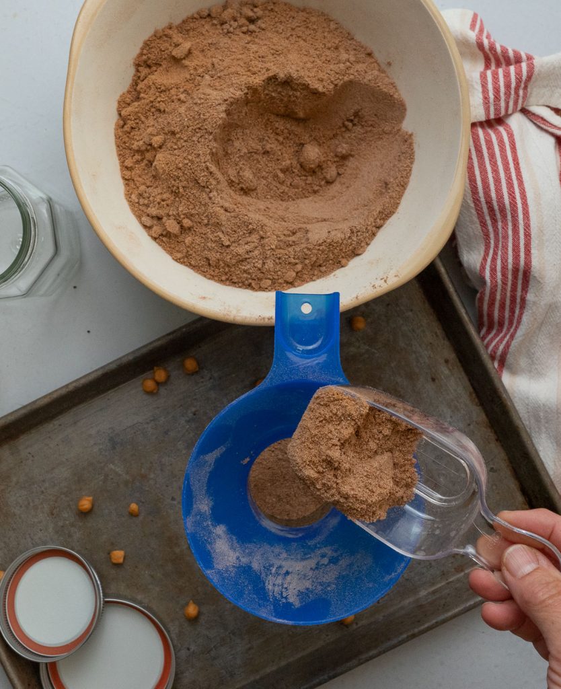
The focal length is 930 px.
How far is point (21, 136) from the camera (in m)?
0.61
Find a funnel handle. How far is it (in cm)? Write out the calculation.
Pixel: (307, 339)
Opposite edges: (306, 294), (307, 379)
Span in the image = √((307 - 306)² + (379 - 294)²) = 85 px
Actual span ≈ 4.9 cm
Depth = focal length · actual span / span in the image = 930 · 4.9 / 85 = 53.6 cm
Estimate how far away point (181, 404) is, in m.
0.61
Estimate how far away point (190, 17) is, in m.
0.56
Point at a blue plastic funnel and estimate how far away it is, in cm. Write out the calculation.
Pixel: (249, 537)
Opposite edges: (276, 295), (287, 623)
Span in the image = √((287 - 276)² + (623 - 295)²) = 328 px
Actual span ≈ 19.6 cm
Depth = focal length · actual span / span in the image = 930 · 19.6 / 328 = 55.6 cm
